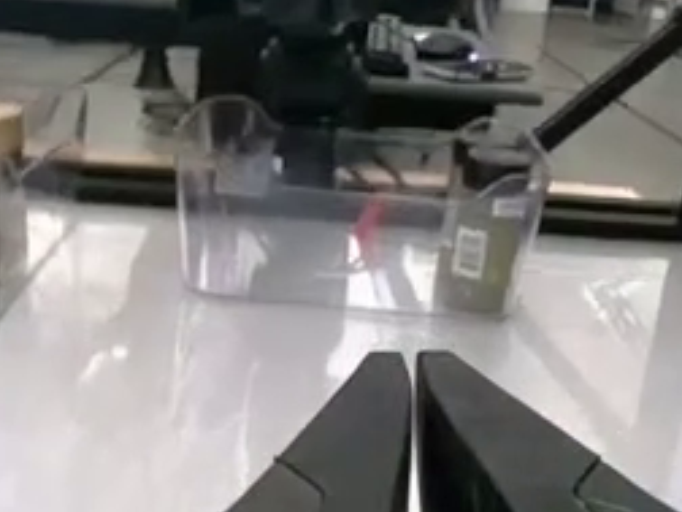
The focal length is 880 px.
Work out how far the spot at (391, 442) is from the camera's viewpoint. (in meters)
0.079 meters
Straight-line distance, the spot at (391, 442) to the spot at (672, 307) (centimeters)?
62.0 centimeters
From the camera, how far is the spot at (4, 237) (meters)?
0.552 meters
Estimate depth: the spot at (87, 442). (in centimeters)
42.8 centimeters
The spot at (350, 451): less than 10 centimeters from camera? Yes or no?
yes
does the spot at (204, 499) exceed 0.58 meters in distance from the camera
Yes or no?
no
